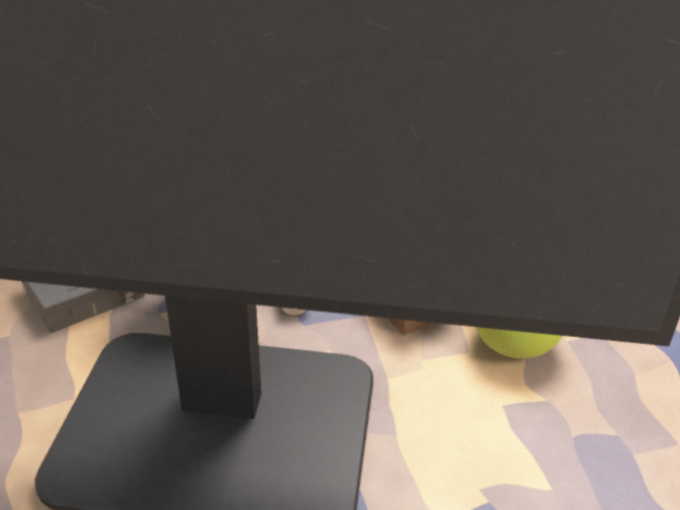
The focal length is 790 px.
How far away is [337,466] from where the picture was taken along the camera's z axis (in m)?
0.545

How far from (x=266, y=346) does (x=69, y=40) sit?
0.308 metres

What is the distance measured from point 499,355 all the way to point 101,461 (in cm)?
32.0

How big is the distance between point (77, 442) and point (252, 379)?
13.2 cm

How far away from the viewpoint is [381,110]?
0.408 metres

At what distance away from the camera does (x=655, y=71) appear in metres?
0.378

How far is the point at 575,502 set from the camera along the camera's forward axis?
0.539 metres

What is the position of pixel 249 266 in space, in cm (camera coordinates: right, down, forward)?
(-5.5, 0.7, 48.1)

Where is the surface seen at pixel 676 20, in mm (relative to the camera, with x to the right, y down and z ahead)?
(154, -107, 363)

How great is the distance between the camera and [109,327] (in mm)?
670

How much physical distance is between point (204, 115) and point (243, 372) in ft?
0.664

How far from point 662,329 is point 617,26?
0.627 feet

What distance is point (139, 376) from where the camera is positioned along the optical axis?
24.02 inches

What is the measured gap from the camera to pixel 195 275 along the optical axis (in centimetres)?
49.1

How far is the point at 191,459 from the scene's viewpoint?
1.796 feet

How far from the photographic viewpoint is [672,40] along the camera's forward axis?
0.369 meters

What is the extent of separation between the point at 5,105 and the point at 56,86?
0.115 ft

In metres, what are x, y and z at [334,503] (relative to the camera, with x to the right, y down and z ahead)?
(-0.004, 0.164, 0.522)
